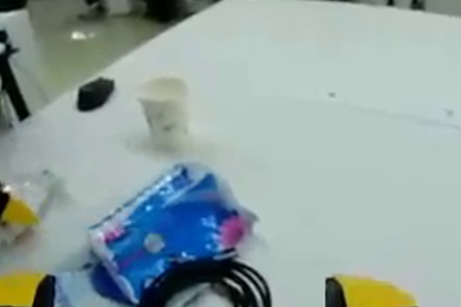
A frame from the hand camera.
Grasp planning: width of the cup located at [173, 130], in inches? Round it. Approx. 2 in.
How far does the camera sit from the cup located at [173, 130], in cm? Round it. Approx. 48 cm.
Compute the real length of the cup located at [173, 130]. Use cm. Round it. Approx. 10 cm.
